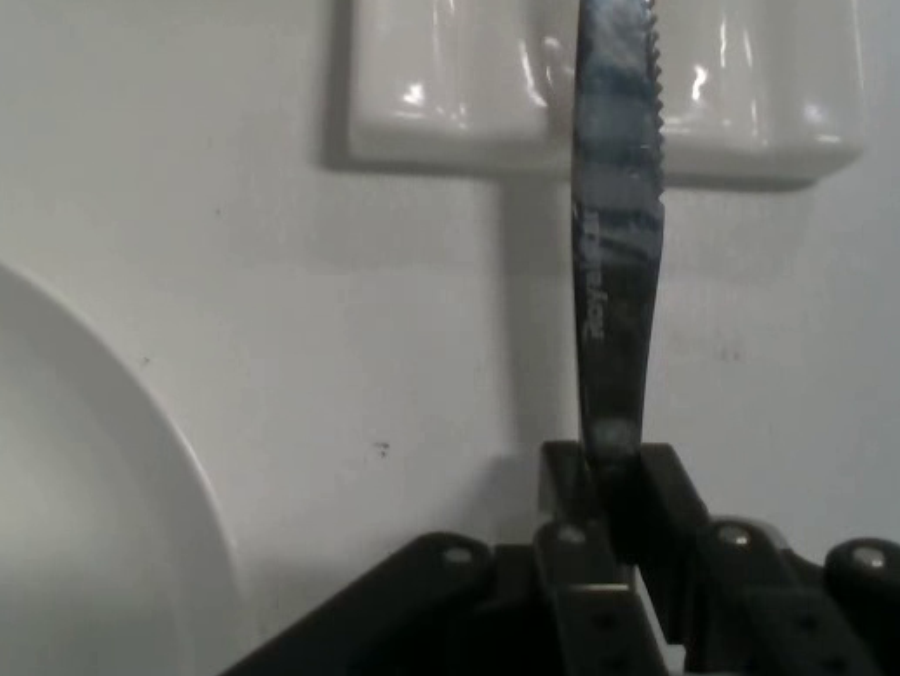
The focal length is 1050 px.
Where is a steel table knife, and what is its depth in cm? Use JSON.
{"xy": [617, 208], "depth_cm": 18.6}
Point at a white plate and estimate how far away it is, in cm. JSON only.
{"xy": [16, 486], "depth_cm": 19.3}
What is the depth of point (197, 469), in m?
0.18
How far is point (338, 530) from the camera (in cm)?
20.4
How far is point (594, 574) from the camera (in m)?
0.13
